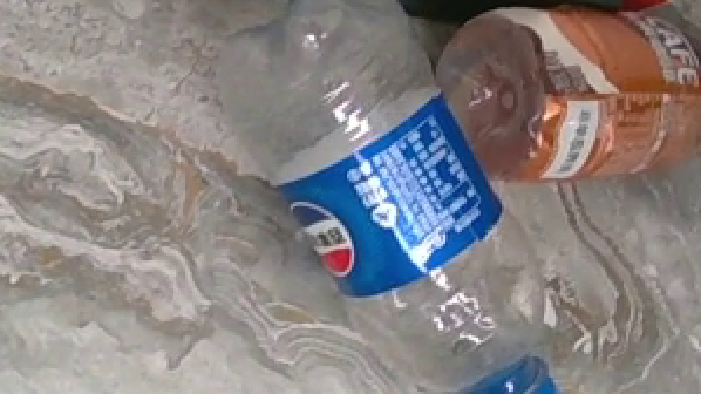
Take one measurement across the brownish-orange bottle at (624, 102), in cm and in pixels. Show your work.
Actual size ≈ 5.3 cm
Edges: (624, 15), (624, 174)
Size in pixels = 174 - 15 = 159 px
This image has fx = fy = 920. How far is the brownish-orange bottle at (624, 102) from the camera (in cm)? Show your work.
Distance from the camera = focal length * actual size / size in pixels = 920 * 5.3 / 159 = 30.7 cm
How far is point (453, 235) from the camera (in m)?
0.265
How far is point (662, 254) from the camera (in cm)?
36.0
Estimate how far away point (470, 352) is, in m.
0.268
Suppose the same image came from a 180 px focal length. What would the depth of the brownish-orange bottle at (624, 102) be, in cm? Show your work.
Distance from the camera = focal length * actual size / size in pixels = 180 * 5.3 / 159 = 6.0 cm
